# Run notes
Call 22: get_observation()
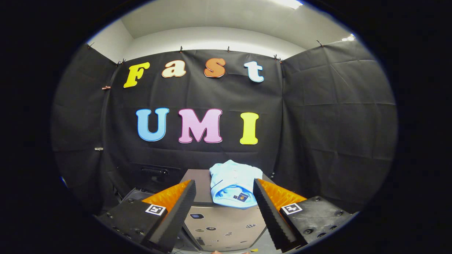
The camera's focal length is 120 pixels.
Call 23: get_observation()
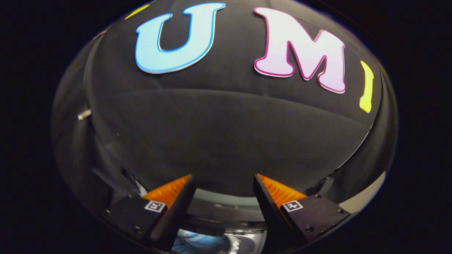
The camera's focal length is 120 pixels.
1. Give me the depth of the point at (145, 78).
About 30.8 cm
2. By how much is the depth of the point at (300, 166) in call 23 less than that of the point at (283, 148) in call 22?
57.0 cm
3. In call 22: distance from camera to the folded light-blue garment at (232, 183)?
About 36.5 cm
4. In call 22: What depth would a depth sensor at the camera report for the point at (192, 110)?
About 95.5 cm
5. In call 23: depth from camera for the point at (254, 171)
About 47.4 cm
